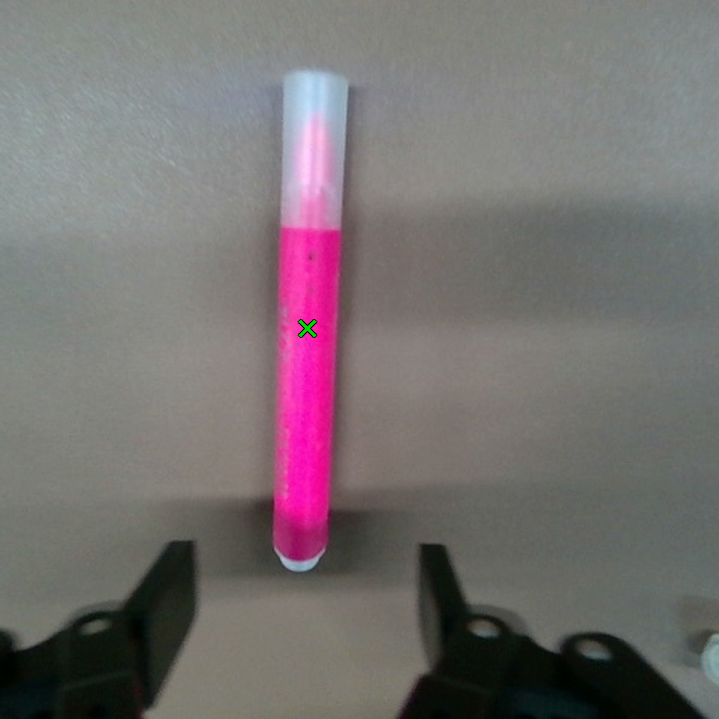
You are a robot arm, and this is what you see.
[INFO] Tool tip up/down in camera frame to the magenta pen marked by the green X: up
